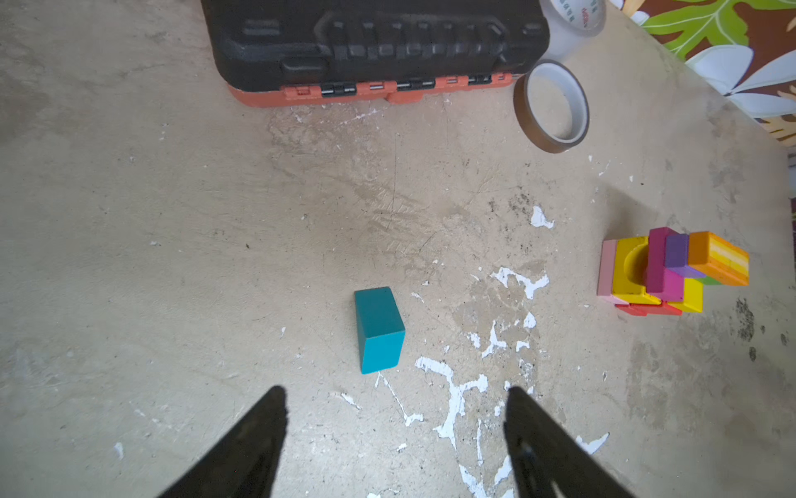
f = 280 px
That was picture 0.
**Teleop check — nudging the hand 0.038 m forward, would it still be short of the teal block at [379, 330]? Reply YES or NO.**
YES.

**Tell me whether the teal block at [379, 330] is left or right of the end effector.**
left

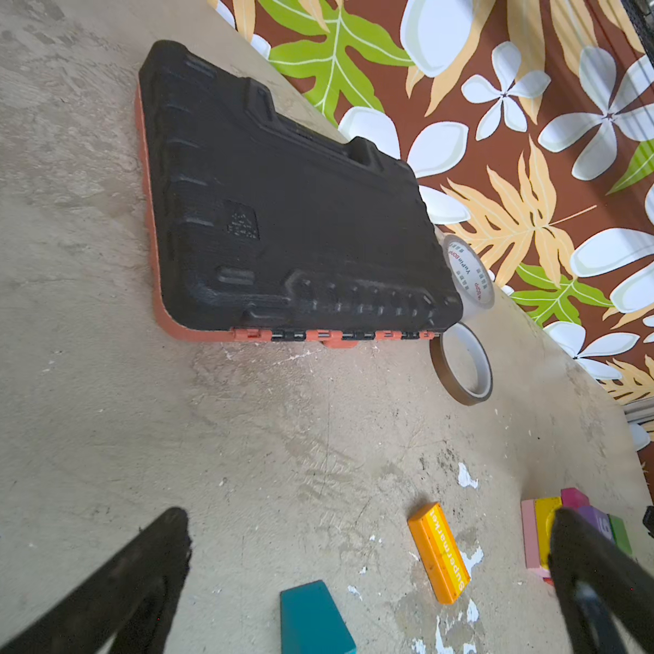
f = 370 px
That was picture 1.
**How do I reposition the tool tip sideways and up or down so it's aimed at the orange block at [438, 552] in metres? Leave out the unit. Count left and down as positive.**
[-0.052, +0.178]

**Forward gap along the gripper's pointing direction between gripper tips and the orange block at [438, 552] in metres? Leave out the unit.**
0.111

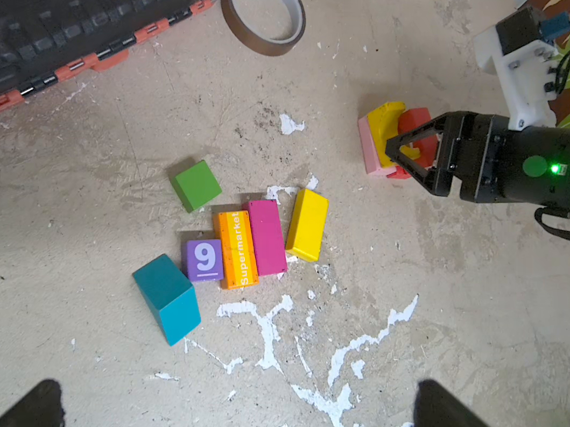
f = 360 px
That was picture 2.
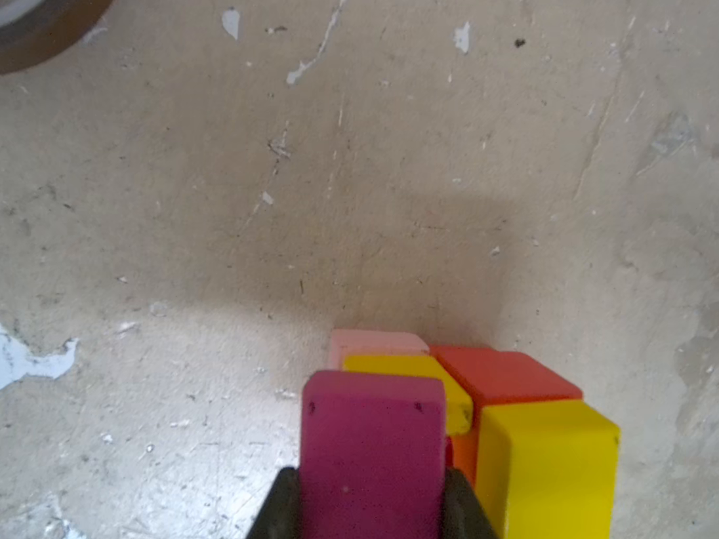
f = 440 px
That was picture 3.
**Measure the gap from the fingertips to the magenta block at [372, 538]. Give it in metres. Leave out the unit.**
0.016

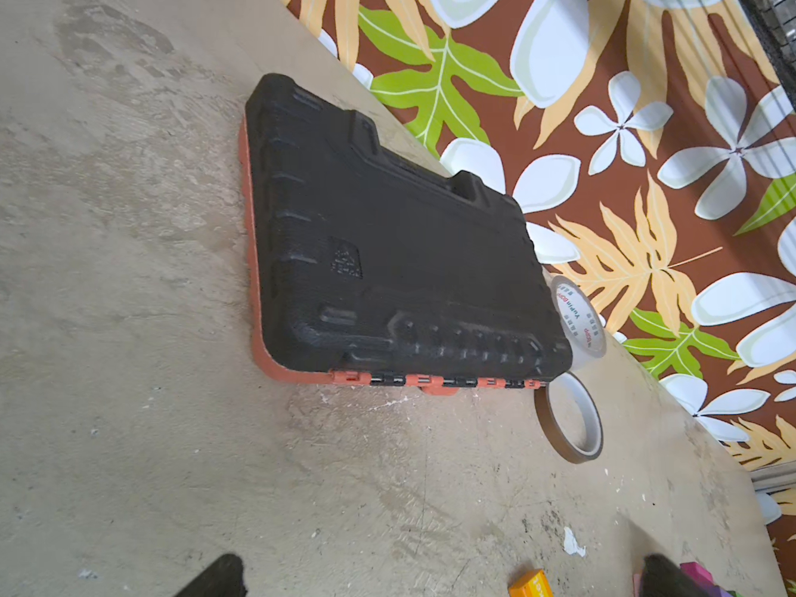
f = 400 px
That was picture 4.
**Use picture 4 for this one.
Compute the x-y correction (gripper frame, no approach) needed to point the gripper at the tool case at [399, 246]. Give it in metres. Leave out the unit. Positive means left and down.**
[+0.026, -0.026]

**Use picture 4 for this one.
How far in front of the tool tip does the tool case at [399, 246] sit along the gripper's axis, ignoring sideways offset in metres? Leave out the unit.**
0.207

